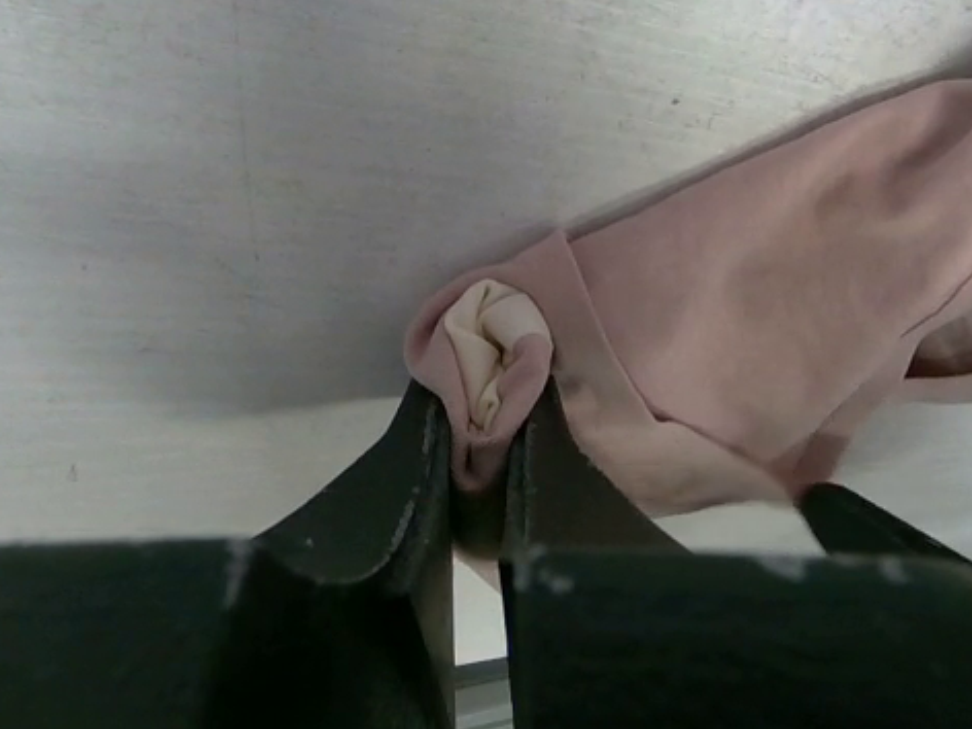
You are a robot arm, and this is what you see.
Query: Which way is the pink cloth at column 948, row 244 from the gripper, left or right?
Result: right
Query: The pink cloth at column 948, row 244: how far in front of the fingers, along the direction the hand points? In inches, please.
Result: Roughly 1.0 in.
